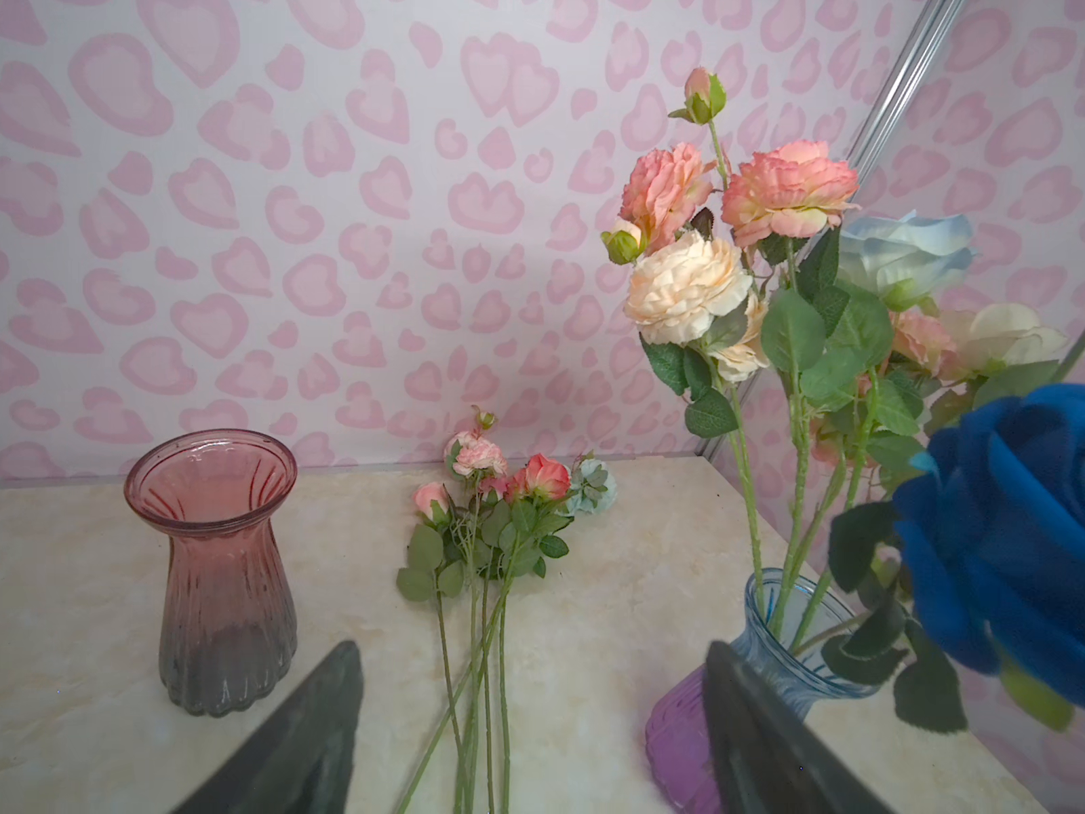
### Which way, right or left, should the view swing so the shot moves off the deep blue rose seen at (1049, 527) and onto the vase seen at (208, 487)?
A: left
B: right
A: left

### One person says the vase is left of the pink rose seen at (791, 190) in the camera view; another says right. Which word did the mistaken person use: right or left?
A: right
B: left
A: right

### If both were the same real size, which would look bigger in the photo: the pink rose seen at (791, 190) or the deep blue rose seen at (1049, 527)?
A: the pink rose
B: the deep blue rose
B: the deep blue rose

